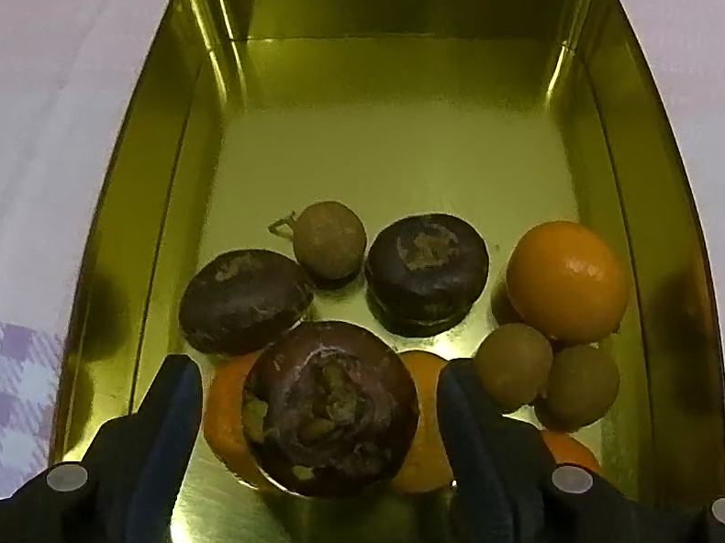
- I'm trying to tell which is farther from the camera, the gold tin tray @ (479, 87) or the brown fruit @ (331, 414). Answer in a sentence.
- In terms of distance to the camera, between the gold tin tray @ (479, 87) and the brown fruit @ (331, 414) the larger belongs to the gold tin tray.
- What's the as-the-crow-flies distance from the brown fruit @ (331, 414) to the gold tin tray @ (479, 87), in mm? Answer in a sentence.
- The vector from the brown fruit @ (331, 414) to the gold tin tray @ (479, 87) has a length of 159 mm.
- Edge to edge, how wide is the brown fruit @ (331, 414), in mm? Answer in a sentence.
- A gripper closing on the brown fruit @ (331, 414) needs an opening of about 40 mm.
